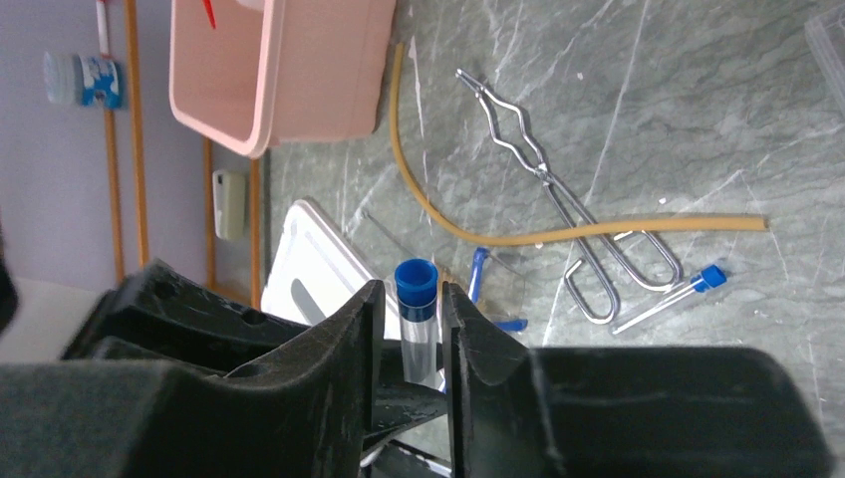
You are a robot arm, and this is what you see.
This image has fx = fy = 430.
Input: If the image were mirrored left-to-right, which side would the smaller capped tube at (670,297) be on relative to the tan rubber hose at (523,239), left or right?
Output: left
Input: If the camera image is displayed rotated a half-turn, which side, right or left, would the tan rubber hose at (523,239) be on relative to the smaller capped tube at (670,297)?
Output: right
